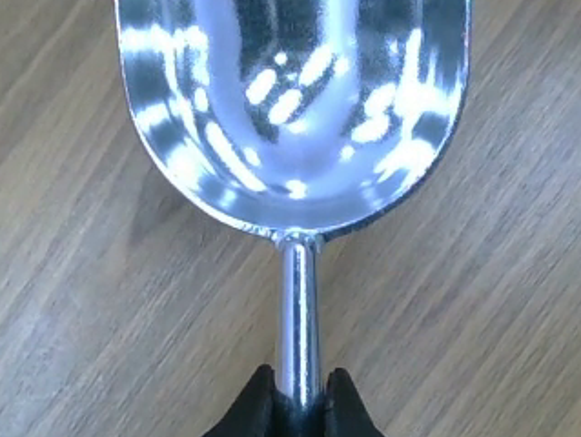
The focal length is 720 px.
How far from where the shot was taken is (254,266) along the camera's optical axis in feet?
0.60

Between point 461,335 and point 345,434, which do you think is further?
point 461,335

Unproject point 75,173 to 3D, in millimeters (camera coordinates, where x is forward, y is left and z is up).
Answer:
(182, 53, 11)

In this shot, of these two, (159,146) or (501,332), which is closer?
(159,146)

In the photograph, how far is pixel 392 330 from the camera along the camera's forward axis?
185mm

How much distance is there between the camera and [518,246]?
18.6 cm

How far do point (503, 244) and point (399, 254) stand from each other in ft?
0.09

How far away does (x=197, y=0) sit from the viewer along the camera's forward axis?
12.0cm

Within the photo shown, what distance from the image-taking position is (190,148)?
0.12 meters

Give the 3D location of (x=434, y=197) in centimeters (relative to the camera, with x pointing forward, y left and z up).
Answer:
(18.5, -3.7, 0.5)

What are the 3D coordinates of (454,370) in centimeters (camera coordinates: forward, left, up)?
(18.6, -4.4, -4.1)

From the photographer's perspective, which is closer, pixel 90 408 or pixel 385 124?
pixel 385 124

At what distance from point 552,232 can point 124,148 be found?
0.11 m

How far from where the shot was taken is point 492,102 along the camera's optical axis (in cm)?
18.6

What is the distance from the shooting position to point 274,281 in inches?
7.23

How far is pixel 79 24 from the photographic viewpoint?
182 mm

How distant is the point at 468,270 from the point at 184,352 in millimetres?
77

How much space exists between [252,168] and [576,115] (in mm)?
106

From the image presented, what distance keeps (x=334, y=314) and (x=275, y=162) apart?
0.07 m

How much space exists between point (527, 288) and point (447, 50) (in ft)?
0.29

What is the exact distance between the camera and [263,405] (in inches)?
4.65
